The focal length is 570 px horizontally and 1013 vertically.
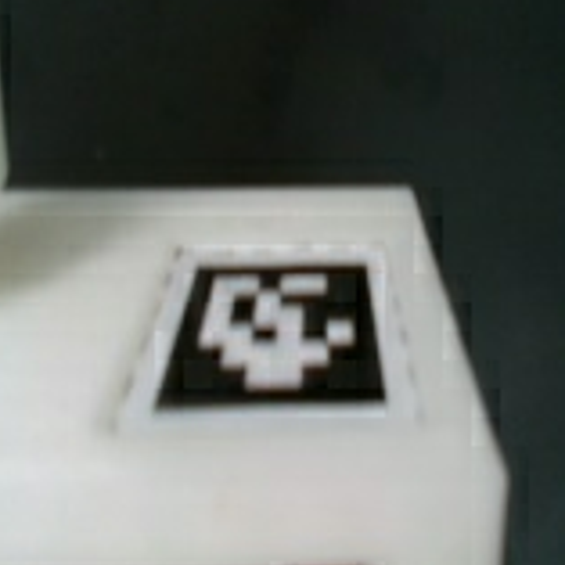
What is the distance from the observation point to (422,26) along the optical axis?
0.414 ft

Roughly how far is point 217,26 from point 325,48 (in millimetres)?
24

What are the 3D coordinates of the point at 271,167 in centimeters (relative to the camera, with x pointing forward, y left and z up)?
(13.5, 0.3, 1.5)

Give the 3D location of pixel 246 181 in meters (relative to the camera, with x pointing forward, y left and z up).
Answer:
(0.135, 0.009, 0.013)

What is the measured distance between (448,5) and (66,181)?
0.091 metres

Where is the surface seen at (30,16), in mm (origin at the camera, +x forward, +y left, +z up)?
(130, 55, 33)

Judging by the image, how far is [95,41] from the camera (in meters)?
0.130

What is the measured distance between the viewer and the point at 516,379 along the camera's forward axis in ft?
0.472

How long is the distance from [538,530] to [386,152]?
2.94 inches

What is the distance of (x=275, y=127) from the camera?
0.435 feet

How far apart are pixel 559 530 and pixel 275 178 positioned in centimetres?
9.6

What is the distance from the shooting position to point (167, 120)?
0.437ft

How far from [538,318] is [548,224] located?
0.014m

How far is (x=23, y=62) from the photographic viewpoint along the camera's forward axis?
13.2 centimetres

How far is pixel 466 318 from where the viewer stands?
0.462ft

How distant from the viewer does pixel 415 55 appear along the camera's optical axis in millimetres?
128

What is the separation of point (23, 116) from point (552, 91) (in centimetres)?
12.2

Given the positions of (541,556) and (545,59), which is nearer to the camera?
(545,59)

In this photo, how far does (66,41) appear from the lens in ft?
0.428
